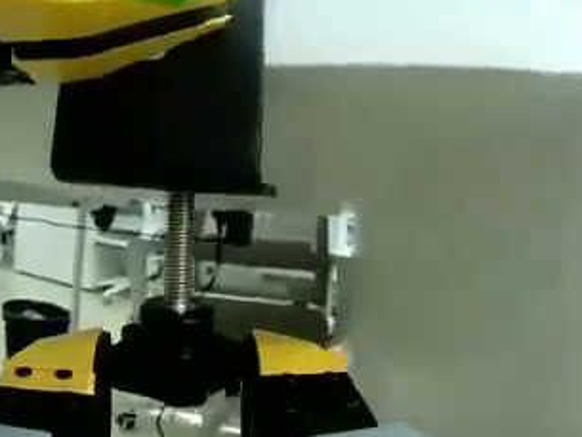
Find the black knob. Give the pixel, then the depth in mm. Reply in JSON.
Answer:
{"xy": [174, 357], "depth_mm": 97}

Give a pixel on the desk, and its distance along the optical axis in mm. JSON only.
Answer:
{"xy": [470, 42], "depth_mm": 75}

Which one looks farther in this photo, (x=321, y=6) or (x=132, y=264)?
(x=132, y=264)

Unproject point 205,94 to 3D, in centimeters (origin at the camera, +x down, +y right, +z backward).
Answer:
(-2.4, -1.7, -7.5)

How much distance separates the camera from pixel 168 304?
0.328ft

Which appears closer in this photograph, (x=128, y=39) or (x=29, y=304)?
(x=128, y=39)

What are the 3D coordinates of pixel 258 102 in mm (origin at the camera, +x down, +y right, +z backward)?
(-22, -6, -76)

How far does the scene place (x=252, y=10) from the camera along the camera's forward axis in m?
0.07

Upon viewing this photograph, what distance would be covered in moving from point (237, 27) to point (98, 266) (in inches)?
108.12

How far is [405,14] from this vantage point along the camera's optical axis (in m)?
0.08

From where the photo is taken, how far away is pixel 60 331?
1.07 m

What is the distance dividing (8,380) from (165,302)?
0.04m

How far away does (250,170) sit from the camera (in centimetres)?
7.5

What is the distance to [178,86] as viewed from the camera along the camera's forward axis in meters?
0.07

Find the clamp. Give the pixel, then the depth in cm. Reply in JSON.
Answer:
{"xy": [165, 109], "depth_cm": 7.6}

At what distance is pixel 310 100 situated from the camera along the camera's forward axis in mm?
101

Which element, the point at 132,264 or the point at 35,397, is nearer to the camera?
the point at 35,397

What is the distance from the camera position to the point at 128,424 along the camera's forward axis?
100.6 centimetres

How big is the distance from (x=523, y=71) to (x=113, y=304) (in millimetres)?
2495
